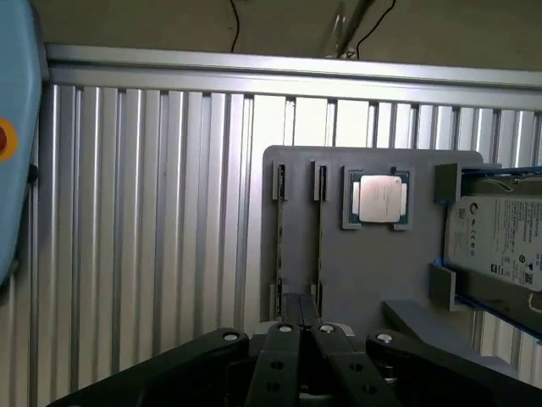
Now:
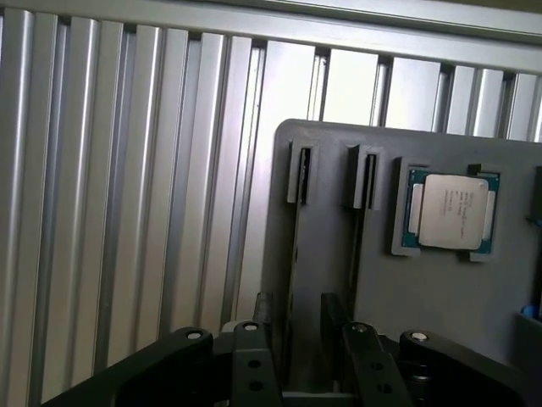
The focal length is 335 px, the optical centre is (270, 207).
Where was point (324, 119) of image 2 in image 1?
[294, 143]
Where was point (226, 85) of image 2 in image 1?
[229, 125]
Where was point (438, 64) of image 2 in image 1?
[367, 102]
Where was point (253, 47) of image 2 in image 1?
[245, 99]
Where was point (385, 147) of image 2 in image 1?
[333, 160]
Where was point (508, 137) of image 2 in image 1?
[417, 147]
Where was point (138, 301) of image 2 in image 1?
[179, 271]
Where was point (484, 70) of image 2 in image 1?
[398, 104]
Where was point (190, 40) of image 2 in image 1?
[203, 97]
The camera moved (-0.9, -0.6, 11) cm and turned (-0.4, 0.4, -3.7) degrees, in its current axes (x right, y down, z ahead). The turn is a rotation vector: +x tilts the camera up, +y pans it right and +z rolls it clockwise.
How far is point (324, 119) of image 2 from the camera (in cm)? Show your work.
In image 1: (294, 143)
Lens distortion: small
Without the rotation = (294, 143) rotated by (0.4, -0.4, 3.7) degrees = (296, 142)
Shift in x = 296 - 324 = -28 px
Pixels from centre = 296 - 270 = 26 px
Depth = (focal length * move right - pixels from centre * move ahead) / shift = (335 * (-0.9) - 26 * 11) / (-28) = (-301.5 - 286) / (-28) = -587.5 / (-28) = 21.0 cm
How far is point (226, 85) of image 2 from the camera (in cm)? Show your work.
In image 1: (229, 125)
Lens distortion: small
Without the rotation = (229, 125) rotated by (0.4, -0.4, 3.7) degrees = (232, 120)
Shift in y = 120 - 85 = 35 px
Pixels from centre = 120 - 207 = -87 px
Depth = (focal length * move down - pixels from centre * move ahead) / shift = (335 * (-0.6) - (-87) * 11) / 35 = (-201 - (-957)) / 35 = 756 / 35 = 21.6 cm
